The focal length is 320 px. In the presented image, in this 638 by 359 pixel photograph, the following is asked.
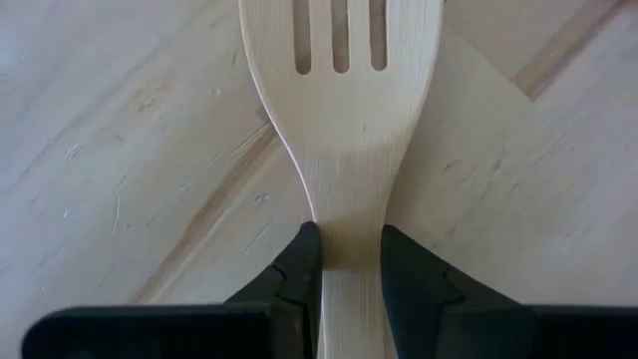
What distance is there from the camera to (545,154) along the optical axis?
90 millimetres

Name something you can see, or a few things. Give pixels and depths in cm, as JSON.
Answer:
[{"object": "pale wooden fork", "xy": [343, 110], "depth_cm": 9.2}]

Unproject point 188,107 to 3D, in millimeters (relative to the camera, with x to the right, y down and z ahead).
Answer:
(-40, -22, 96)

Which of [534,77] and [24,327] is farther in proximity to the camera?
[24,327]

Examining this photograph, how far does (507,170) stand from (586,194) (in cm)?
2.3

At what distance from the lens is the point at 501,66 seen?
0.087 metres

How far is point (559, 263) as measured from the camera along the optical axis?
9.4 cm

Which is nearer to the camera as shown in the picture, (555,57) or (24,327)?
(555,57)

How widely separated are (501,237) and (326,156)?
0.057 meters

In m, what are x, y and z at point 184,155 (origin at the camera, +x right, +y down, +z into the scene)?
(-0.042, -0.008, 0.098)

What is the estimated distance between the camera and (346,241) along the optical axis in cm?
9.8

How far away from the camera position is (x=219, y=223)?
0.327 feet

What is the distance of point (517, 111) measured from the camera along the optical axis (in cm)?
8.9

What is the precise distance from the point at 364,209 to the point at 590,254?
0.219 ft

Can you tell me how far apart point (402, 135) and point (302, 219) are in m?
0.038

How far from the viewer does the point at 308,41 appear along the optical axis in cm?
9.1

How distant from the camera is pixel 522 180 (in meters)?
0.091
